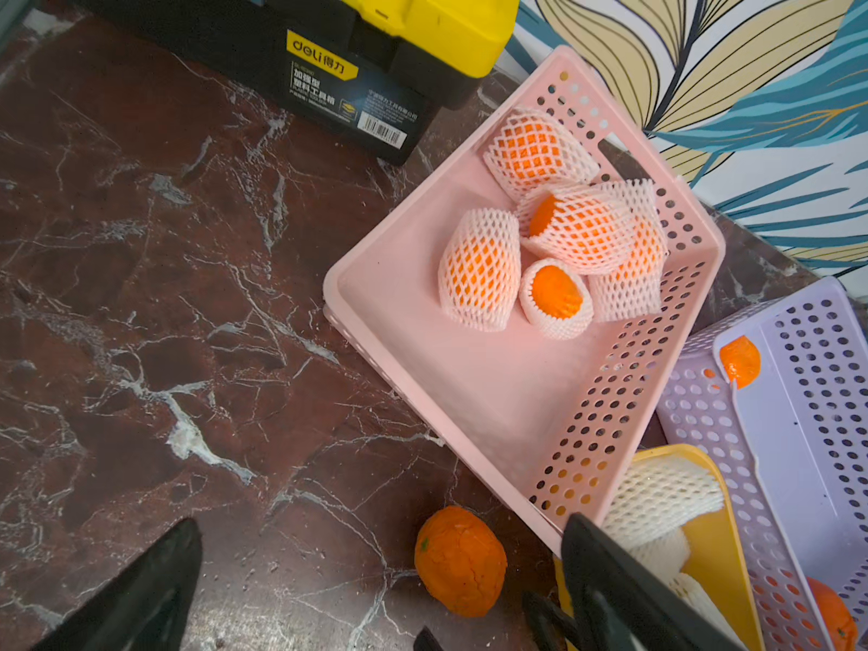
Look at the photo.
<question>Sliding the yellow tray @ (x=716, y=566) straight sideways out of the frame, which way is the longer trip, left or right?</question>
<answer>left</answer>
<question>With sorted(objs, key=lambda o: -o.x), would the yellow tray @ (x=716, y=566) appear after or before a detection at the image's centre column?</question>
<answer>before</answer>
